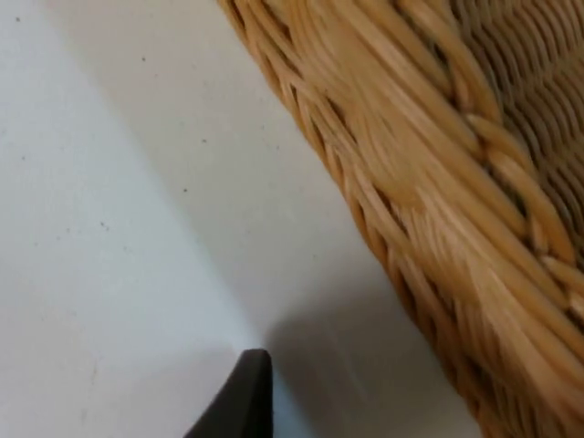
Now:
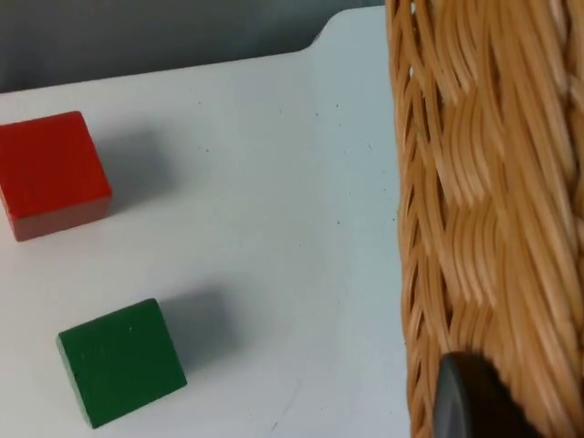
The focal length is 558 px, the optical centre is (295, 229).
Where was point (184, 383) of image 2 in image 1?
out of view
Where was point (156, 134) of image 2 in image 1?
out of view
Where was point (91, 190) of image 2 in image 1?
out of view
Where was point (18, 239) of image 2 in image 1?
out of view
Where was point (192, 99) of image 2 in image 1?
out of view
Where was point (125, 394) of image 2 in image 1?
out of view
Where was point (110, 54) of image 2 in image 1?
out of view
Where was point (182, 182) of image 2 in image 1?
out of view
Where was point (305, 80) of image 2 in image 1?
out of view
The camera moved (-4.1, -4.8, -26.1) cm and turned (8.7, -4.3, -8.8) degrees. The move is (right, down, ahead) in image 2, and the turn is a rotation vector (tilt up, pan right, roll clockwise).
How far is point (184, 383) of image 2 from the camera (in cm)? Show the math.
Match in image 1: out of view, so can't triangulate
Depth by eye ≈ 30.0 cm
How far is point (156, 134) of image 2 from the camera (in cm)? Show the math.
Match in image 1: out of view, so can't triangulate
Depth by eye ≈ 38.3 cm
